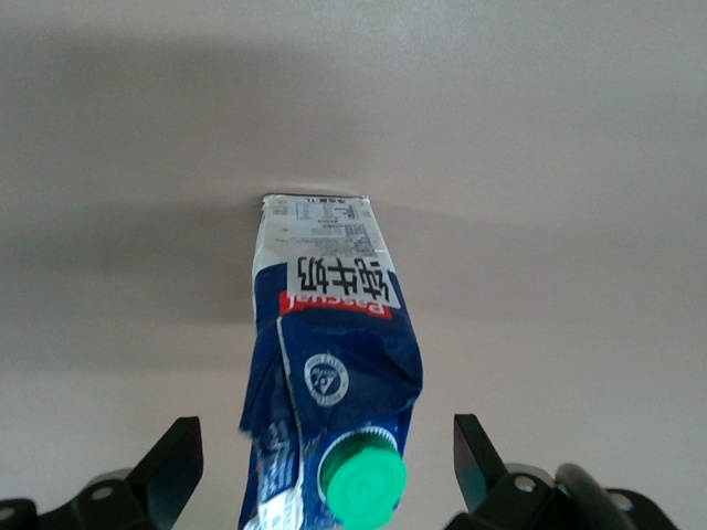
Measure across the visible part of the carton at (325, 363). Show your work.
Real span: about 6.3 cm
Endpoints: (252, 361), (422, 366)
Span in pixels = sqrt((422 - 252)^2 + (366 - 361)^2) = 170 px
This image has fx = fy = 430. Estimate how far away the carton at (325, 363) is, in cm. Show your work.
Depth = focal length * real span / span in pixels = 430 * 6.3 / 170 = 15.9 cm
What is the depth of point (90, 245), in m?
0.304
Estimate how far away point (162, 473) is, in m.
0.119
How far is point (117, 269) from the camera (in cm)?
31.5
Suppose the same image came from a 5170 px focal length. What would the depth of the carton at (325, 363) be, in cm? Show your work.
Depth = focal length * real span / span in pixels = 5170 * 6.3 / 170 = 191.6 cm
